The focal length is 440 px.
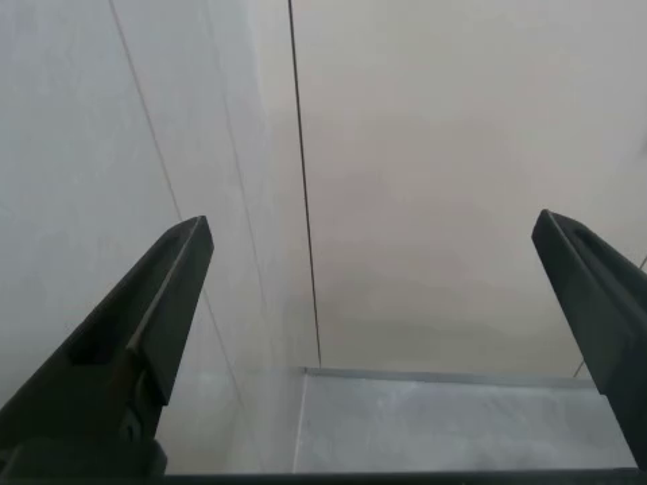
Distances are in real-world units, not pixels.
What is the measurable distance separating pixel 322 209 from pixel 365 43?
17.8 cm

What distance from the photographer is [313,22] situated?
1.092 feet

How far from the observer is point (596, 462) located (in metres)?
0.700

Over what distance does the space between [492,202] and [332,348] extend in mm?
340

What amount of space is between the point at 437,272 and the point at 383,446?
0.359 metres

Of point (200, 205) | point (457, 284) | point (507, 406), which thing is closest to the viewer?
point (200, 205)

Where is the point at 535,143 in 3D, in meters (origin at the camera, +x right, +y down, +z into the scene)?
(0.193, -0.090, 0.394)

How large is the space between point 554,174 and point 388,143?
168 millimetres

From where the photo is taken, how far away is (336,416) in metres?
0.762

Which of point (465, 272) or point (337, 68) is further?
point (465, 272)

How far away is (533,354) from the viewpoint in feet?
2.131

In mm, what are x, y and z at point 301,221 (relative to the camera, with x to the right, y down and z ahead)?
(-24, -23, 487)

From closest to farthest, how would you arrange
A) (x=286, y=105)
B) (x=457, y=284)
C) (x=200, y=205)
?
(x=200, y=205), (x=286, y=105), (x=457, y=284)

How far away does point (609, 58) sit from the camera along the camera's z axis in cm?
33.6

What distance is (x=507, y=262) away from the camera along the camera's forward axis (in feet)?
1.704

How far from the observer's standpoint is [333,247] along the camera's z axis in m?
0.516

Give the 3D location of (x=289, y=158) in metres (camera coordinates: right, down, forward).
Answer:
(-0.033, -0.081, 0.430)

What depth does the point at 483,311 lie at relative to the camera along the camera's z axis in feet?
1.929

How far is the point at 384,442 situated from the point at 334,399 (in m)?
0.113

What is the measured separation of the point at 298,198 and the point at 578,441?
64.9cm

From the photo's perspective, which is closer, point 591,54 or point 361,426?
point 591,54

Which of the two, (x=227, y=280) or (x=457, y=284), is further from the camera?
(x=457, y=284)

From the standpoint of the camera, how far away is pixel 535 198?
0.446m
